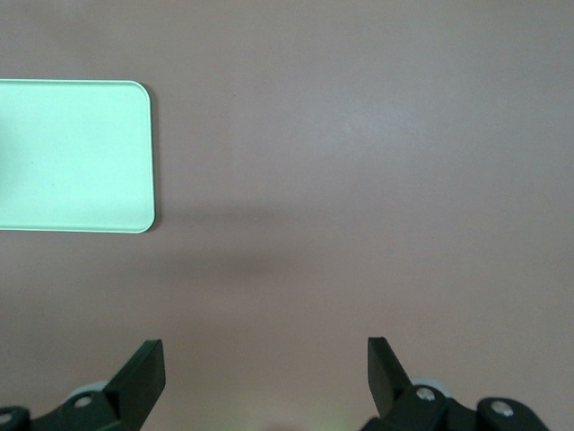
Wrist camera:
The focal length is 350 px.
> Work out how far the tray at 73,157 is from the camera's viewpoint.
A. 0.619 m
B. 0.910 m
A
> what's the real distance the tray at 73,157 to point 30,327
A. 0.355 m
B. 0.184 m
A
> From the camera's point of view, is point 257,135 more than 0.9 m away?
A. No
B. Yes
A
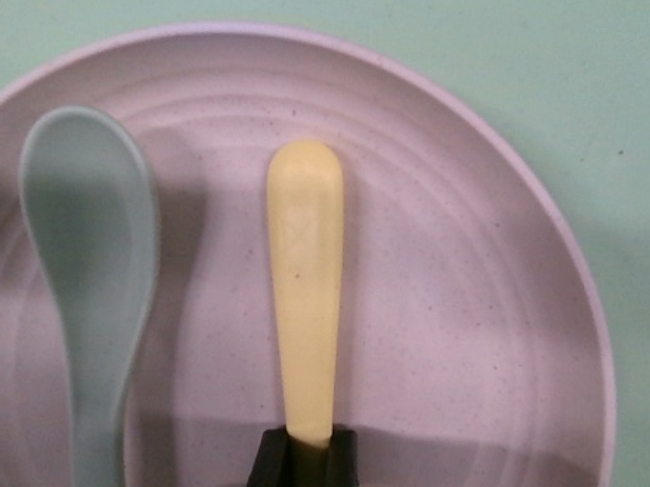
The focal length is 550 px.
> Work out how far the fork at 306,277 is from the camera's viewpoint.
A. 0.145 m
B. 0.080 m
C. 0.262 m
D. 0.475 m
A
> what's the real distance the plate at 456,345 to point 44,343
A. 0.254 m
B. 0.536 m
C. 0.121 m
C
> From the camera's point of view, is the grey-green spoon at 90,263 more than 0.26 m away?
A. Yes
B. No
B
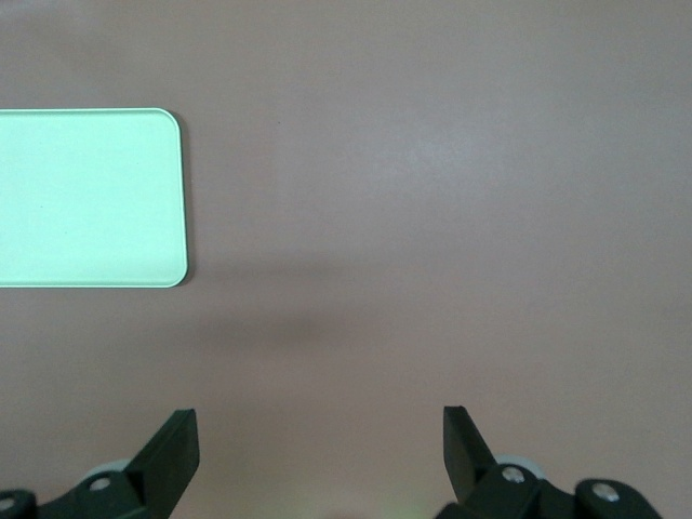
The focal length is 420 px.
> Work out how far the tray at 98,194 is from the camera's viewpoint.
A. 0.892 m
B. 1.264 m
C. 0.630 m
C
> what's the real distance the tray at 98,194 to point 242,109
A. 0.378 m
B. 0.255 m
B
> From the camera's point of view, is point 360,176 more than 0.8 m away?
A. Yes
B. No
B
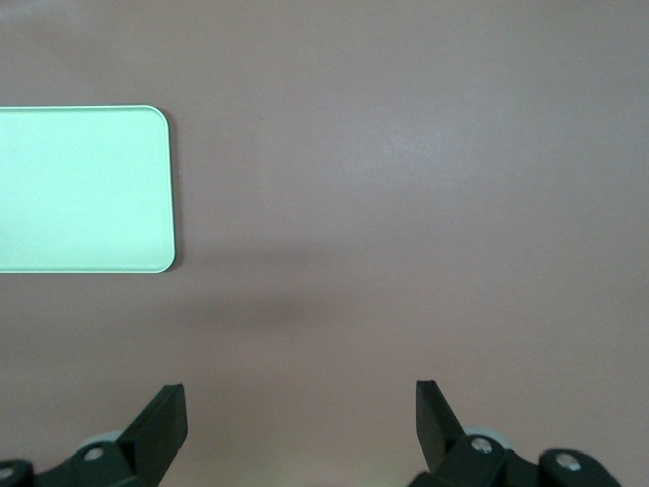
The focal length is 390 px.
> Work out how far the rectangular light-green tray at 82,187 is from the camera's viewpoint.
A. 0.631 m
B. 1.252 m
A
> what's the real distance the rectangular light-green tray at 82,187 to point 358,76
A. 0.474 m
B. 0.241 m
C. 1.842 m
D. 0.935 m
A
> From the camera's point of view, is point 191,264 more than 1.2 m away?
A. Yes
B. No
B
